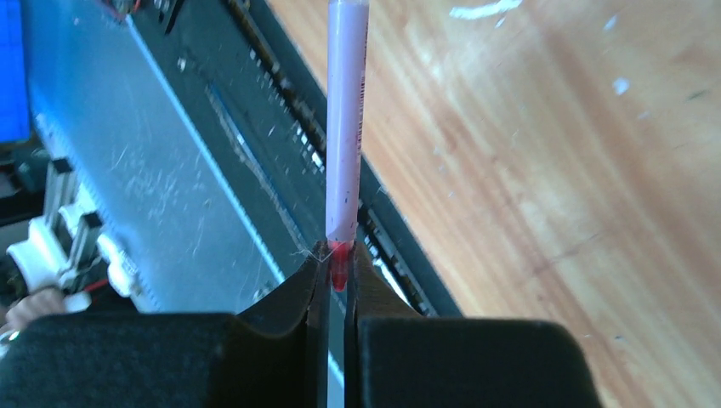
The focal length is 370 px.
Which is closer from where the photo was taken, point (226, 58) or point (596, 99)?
point (596, 99)

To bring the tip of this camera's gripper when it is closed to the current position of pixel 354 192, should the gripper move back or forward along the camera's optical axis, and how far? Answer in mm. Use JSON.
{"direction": "back", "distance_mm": 28}

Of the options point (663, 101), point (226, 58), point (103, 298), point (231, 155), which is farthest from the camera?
point (103, 298)

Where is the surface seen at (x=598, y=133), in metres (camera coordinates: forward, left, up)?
(0.166, -0.111, 0.031)

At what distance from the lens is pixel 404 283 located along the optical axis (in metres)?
0.275

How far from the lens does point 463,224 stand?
0.222 m

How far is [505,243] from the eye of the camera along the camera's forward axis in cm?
20.9

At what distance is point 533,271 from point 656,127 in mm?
92

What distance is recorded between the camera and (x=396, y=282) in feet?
0.899

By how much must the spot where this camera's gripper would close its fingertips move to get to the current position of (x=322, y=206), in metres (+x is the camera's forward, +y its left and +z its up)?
(0.142, 0.021, 0.015)

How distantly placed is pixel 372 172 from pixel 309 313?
7.37 inches

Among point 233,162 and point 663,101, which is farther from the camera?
point 233,162

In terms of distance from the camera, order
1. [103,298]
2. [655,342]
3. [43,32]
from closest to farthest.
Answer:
[655,342], [43,32], [103,298]

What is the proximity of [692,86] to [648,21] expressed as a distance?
0.031 meters

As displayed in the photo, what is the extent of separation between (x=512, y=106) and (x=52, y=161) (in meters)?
0.751

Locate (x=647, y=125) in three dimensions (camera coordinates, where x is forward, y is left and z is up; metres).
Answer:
(0.154, -0.124, 0.033)

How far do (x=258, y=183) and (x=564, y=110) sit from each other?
0.244 m

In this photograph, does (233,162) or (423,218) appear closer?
(423,218)

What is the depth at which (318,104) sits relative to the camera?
26.5 cm

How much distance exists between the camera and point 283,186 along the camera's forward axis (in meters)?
0.310

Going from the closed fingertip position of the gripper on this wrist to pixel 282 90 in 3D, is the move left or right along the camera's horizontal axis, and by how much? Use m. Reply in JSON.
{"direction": "left", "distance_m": 0.051}

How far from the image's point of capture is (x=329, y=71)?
106mm

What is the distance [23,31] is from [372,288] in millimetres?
744

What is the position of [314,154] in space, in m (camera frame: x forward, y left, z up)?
(0.279, 0.033, 0.036)

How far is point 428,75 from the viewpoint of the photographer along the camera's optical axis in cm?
20.5

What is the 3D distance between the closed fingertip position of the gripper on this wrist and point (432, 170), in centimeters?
9.8

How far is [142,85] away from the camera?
39.6 centimetres
